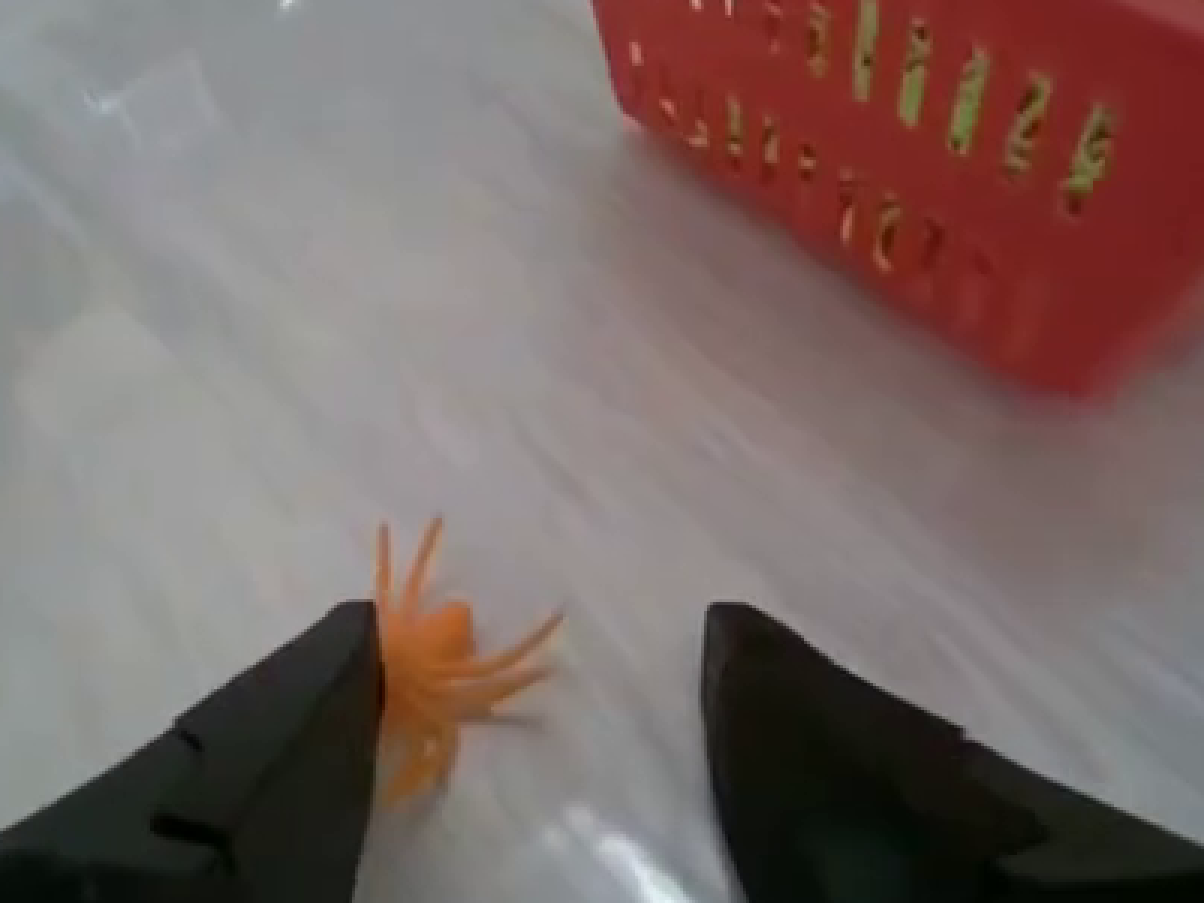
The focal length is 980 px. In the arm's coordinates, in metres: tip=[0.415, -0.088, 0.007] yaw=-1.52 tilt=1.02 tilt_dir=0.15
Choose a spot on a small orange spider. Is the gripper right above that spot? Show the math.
Small orange spider: at (443, 660)
Going straight down, the gripper lands at: (558, 671)
Error right in the image ≈ -0.013 m
Error up in the image ≈ 0.002 m
Image right, in the arm's axes = (cos(yaw), sin(yaw)) = (cos(-1.52), sin(-1.52)) = (0.051, -0.999)
Image up, in the arm's axes = (-sin(yaw), cos(yaw)) = (0.999, 0.051)
Move = error right · image right + error up · image up = -0.013 · (0.051, -0.999) + 0.002 · (0.999, 0.051) = (0.001, 0.013) m
Goal = tip + move = (0.415, -0.088) + (0.001, 0.013) = (0.416, -0.075) m
Distance to move = √(0.001² + 0.013²) = 0.013 m
Lined up (within 0.02 m)? 0.013 < 0.02, so yes
